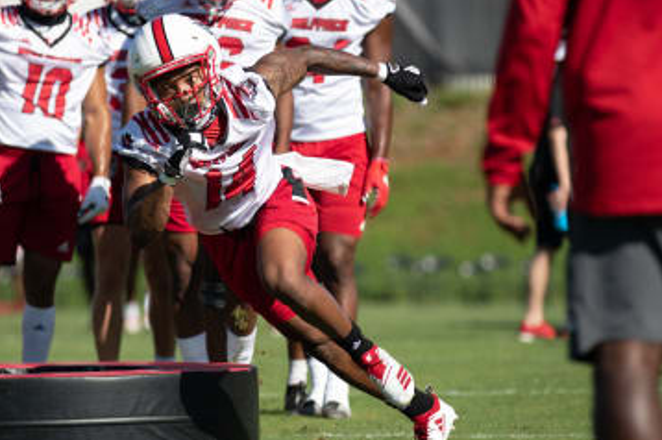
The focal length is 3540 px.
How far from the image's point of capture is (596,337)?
7.75 metres

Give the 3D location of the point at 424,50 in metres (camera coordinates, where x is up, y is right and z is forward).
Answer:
(3.27, 1.80, 68.36)

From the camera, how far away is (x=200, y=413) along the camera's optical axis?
42.2 ft

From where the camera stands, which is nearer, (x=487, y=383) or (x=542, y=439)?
(x=542, y=439)

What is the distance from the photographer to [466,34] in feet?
225

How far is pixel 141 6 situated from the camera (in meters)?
16.7

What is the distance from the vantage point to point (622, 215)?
25.3 feet

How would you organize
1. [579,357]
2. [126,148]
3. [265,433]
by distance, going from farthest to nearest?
[265,433] > [126,148] > [579,357]

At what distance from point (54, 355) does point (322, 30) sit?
806 centimetres

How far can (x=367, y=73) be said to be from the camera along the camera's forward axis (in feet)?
43.6

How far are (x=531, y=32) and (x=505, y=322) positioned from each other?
84.2ft

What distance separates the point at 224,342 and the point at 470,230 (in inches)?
1530

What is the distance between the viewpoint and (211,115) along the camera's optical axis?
12.4m

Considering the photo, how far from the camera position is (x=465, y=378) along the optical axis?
67.2 ft

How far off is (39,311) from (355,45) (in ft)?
6.87

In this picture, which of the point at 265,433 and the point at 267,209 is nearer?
the point at 267,209

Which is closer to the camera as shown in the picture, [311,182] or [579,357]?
[579,357]

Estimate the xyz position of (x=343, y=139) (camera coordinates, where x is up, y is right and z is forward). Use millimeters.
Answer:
(386, 58, 16989)

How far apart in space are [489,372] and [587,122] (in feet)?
44.3

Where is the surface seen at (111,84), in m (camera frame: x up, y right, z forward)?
(0.72, -1.16, 18.71)

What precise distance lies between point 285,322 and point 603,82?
532 cm

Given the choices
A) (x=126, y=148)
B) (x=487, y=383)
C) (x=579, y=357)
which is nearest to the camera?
(x=579, y=357)

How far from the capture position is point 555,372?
69.4ft
